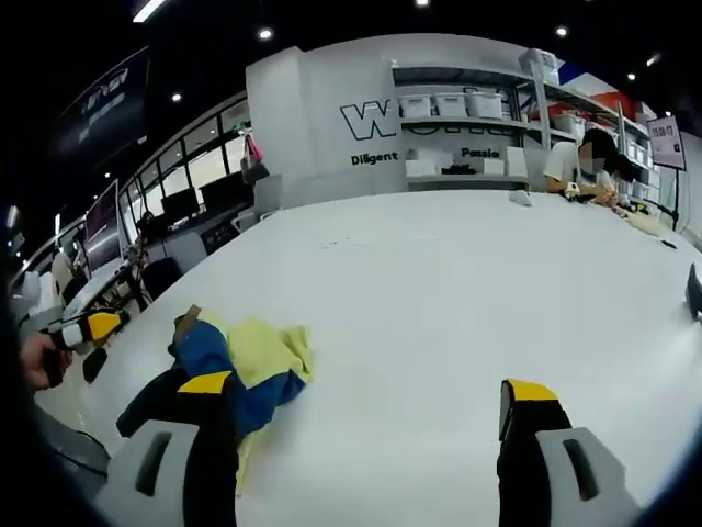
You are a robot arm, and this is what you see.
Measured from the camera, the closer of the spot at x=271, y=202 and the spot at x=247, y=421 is the spot at x=247, y=421.
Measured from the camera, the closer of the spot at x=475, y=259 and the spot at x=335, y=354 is the spot at x=335, y=354.
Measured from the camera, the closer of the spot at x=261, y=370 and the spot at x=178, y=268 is the spot at x=261, y=370.
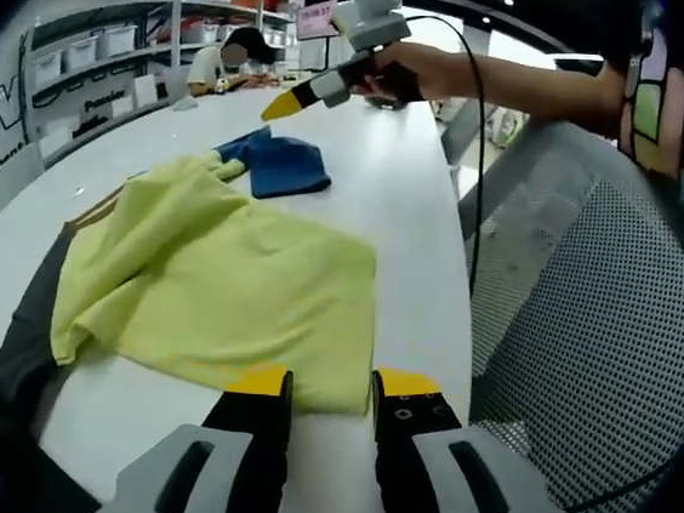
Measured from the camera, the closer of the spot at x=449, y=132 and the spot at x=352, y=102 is the spot at x=352, y=102.
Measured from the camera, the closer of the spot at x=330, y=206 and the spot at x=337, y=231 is the spot at x=337, y=231.
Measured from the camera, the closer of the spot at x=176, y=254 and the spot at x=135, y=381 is the spot at x=135, y=381.
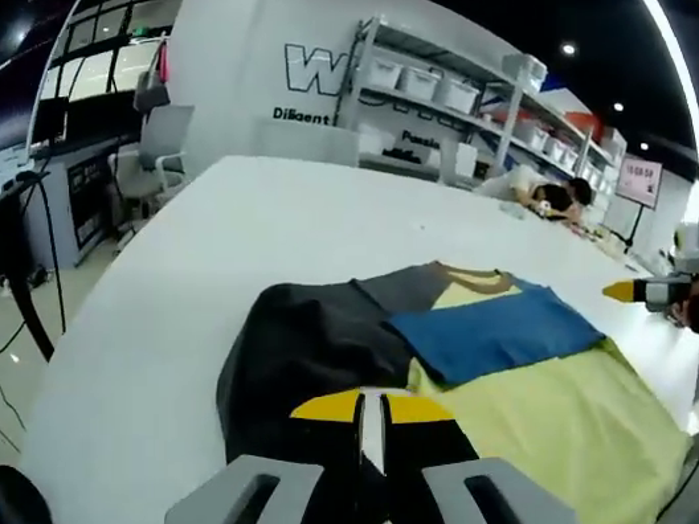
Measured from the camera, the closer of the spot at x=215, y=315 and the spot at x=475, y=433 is the spot at x=475, y=433.
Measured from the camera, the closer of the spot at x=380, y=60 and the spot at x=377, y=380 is the spot at x=377, y=380.
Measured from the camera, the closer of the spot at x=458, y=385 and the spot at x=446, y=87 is the spot at x=458, y=385.
